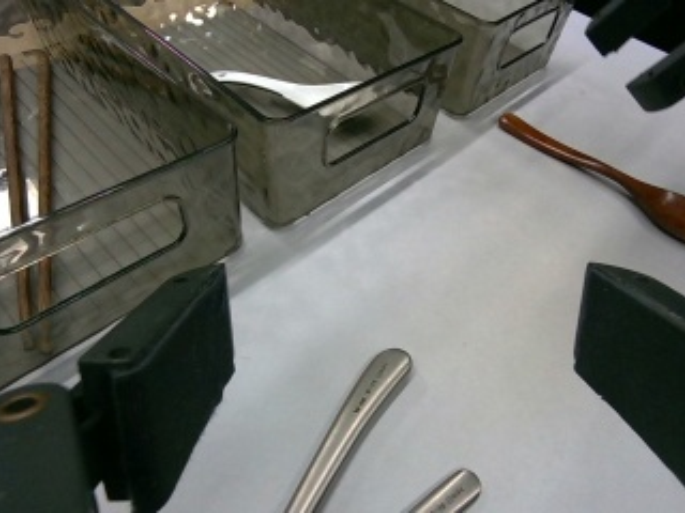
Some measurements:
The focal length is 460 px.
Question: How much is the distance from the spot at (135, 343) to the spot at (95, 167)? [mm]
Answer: I get 256mm.

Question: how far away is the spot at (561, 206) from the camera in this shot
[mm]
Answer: Looks like 309mm.

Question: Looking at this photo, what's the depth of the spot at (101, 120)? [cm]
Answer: Its depth is about 31.4cm.

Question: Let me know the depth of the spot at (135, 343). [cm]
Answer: Roughly 7.0cm from the viewpoint.

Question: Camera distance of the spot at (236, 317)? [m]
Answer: It's 0.235m away.

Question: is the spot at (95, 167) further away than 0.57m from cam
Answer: No

